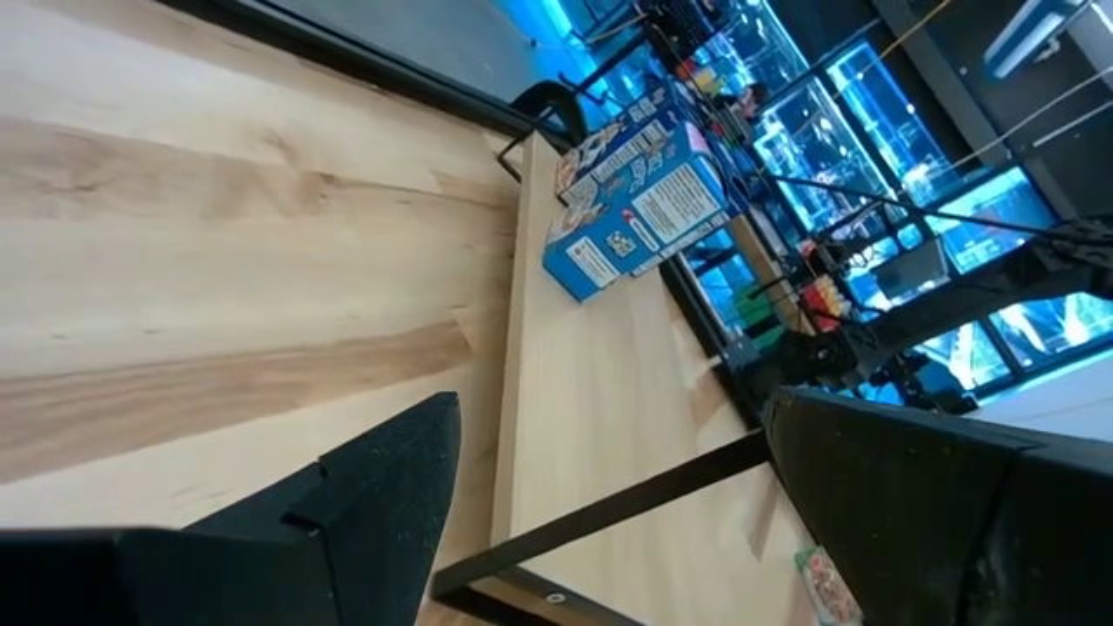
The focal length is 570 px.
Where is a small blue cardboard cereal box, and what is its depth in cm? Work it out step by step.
Position in the image: (654, 211)
Edge pixels: (554, 274), (716, 166)
Span in the image = √((716 − 554)² + (274 − 166)²) = 195 px
Real span ≈ 12.9 cm
Depth = focal length × real span ÷ span in the image = 570 × 12.9 ÷ 195 = 37.7 cm
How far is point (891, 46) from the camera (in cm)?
348.8
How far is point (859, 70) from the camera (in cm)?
356.9
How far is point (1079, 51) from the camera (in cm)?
314.7
